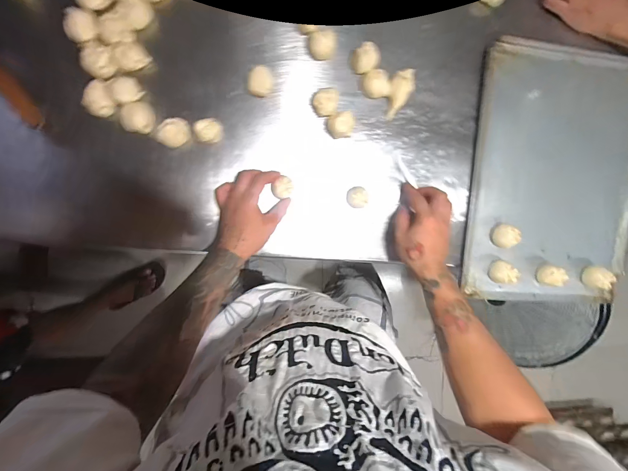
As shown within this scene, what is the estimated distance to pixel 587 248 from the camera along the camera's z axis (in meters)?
0.59

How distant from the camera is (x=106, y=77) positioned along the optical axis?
0.46 m

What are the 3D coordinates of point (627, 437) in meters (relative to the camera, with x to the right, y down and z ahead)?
(1.377, 0.890, 1.354)

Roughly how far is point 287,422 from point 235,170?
0.39 metres

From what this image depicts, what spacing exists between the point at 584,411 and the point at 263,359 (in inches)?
78.89

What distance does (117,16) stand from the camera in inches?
17.90

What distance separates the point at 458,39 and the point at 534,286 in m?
0.48

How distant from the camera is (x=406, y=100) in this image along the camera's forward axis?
0.54 meters

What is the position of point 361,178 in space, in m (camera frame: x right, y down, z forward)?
(0.088, -0.104, 0.567)

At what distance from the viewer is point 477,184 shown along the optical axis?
0.55 metres

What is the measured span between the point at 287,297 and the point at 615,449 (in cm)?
166.3

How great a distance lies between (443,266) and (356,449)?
32.0 cm

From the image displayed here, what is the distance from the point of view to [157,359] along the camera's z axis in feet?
1.11

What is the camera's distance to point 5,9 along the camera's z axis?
49.5 cm

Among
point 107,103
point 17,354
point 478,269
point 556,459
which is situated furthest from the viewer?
point 17,354

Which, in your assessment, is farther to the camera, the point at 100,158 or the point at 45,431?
the point at 100,158

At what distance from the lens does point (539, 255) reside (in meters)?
0.59

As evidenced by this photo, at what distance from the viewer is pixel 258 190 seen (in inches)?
18.82

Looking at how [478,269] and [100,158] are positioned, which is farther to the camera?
[478,269]

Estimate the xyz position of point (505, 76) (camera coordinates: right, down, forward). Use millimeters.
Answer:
(331, -275, 532)

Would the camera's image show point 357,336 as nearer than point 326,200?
Yes

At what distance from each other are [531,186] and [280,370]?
0.56 meters

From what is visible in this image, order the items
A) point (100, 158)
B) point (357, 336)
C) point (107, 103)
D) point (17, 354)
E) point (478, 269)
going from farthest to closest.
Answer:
point (17, 354)
point (478, 269)
point (100, 158)
point (107, 103)
point (357, 336)
